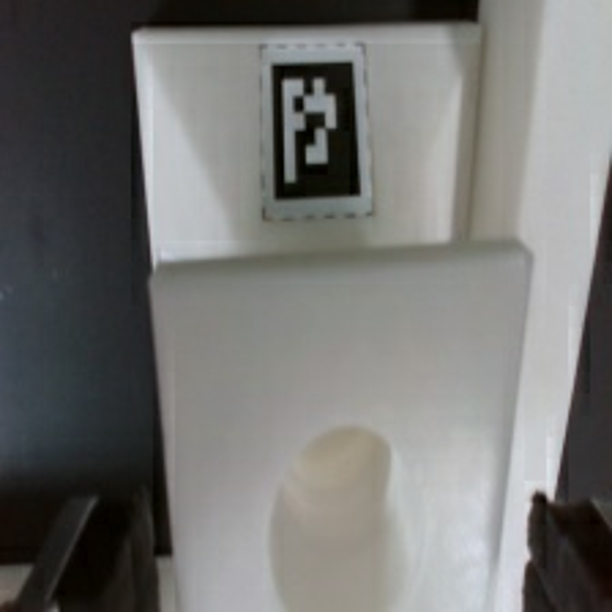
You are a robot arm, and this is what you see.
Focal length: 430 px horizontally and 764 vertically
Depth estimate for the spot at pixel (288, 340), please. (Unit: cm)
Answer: ~7.0 cm
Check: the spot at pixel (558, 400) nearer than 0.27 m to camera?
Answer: Yes
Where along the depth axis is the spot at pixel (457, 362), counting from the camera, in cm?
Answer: ~7.3 cm
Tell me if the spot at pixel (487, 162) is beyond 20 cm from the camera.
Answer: No
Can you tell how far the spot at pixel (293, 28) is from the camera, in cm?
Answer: ~11.4 cm
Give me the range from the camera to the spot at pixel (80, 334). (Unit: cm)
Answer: ~12.8 cm
